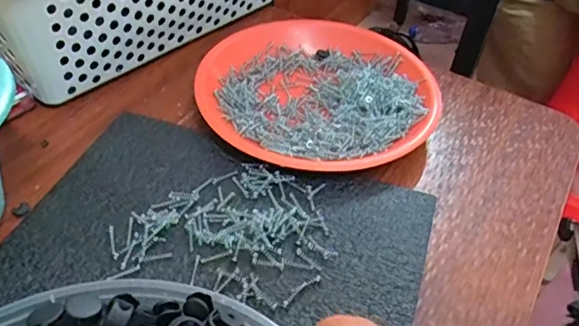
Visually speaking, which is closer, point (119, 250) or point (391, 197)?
point (119, 250)

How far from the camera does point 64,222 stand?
324 millimetres

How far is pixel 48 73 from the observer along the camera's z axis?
38.6 cm

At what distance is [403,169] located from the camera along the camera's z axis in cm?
38.2

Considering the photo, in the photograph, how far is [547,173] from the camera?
39.5 centimetres

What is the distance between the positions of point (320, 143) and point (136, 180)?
0.136m

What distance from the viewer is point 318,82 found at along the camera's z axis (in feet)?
1.444

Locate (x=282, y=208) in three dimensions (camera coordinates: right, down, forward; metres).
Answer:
(-0.004, 0.030, 0.333)

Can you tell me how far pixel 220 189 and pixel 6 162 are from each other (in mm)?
158

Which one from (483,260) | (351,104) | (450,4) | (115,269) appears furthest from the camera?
(450,4)

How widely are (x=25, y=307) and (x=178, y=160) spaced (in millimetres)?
150

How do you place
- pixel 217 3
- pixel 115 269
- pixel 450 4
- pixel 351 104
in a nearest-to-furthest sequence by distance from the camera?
pixel 115 269 < pixel 351 104 < pixel 217 3 < pixel 450 4

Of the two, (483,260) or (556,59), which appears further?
(556,59)

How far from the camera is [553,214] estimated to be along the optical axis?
0.365 meters

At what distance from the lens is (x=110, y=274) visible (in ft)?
0.987

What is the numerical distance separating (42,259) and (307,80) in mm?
258

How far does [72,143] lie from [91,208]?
0.076 meters

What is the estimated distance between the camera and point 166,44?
18.10 inches

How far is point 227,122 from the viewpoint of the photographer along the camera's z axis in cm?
38.5

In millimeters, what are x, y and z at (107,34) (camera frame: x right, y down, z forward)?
(-144, -102, 400)

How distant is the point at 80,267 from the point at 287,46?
0.883 feet

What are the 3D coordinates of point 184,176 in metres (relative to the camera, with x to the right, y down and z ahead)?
(-0.074, 0.010, 0.357)

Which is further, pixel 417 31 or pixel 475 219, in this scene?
pixel 417 31
